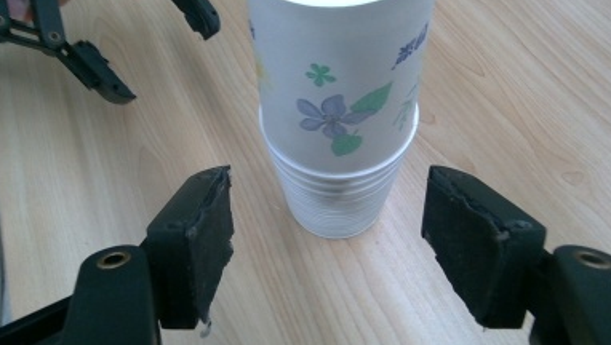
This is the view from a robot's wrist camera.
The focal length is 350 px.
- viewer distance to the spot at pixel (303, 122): 5.1 in.
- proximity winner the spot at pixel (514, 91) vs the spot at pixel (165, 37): The spot at pixel (514, 91).
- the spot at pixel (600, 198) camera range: 9.7 in.
